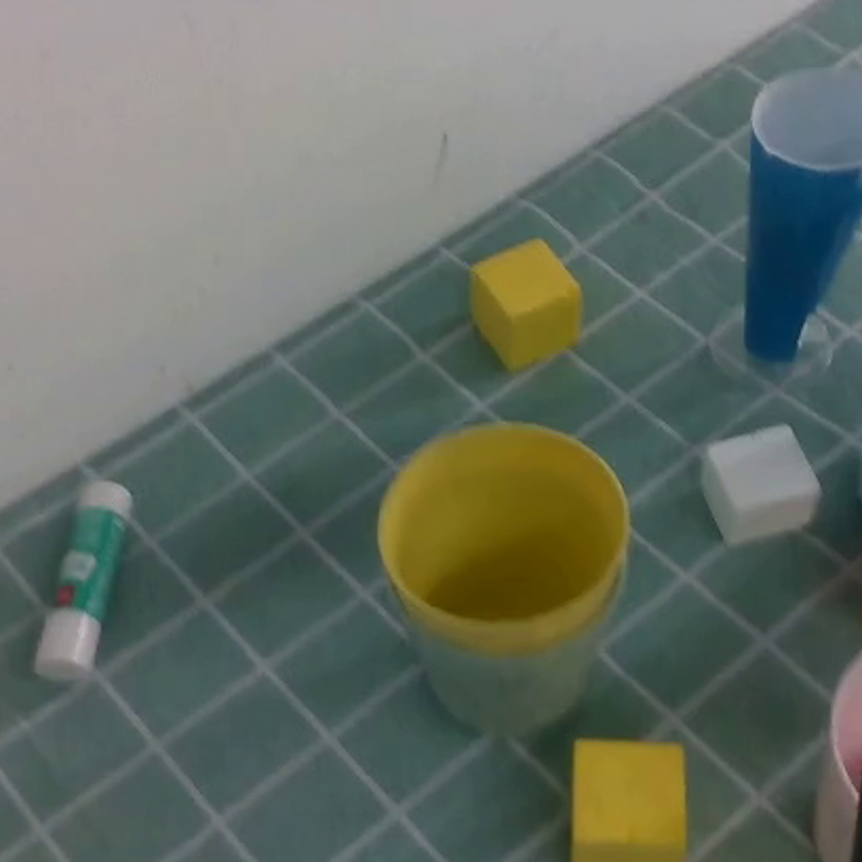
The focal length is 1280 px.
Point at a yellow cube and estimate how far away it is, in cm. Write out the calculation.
Location: (527, 296)
Endpoints: (504, 253), (550, 355)
Size in pixels = sqrt((550 - 504)**2 + (355 - 253)**2) = 112 px
Real size ~ 4.9 cm
Depth = focal length * real size / size in pixels = 1280 * 4.9 / 112 = 56.0 cm
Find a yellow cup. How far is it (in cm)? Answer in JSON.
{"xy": [502, 521], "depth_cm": 43.9}
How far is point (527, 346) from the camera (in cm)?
56.3
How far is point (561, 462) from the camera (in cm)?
41.4
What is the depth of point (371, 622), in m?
0.50
